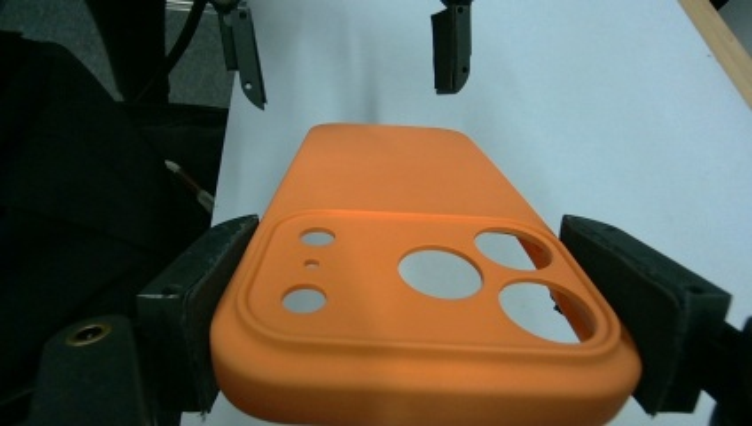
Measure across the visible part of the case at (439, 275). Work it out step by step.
Actual span ≈ 6.5 cm
Endpoints: (235, 275), (584, 275)
Span in pixels = 584 - 235 = 349 px
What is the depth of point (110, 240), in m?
0.252
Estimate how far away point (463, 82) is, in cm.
19.2
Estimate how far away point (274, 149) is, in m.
0.271
